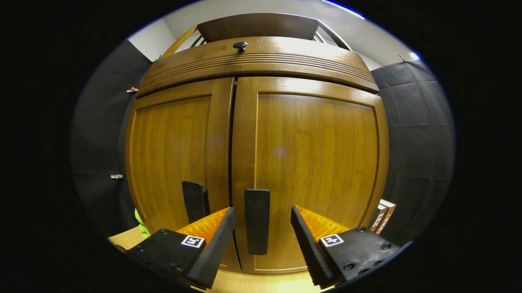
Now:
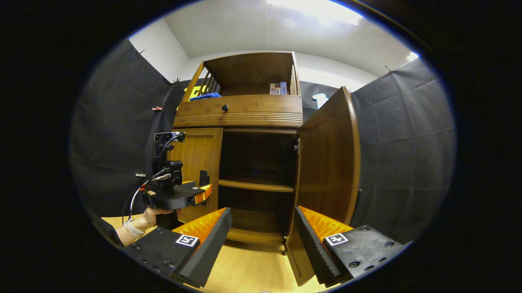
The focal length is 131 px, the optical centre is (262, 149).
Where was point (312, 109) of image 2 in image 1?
hidden
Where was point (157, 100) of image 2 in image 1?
[134, 81]
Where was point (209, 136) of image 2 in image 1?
[201, 97]
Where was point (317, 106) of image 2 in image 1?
hidden
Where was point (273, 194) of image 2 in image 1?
hidden
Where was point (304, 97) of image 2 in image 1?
hidden
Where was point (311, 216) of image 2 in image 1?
on the gripper
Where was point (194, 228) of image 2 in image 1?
on the gripper
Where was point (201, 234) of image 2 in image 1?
on the gripper
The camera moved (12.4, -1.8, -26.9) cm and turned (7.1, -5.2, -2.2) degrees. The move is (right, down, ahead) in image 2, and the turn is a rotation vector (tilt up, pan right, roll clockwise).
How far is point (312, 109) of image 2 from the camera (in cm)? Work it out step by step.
Same point in image 1: hidden, so can't triangulate
Depth ≈ 103.6 cm
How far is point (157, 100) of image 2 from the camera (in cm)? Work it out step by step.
Same point in image 1: (134, 81)
Lens distortion: too large to triangulate
Depth ≈ 91.2 cm
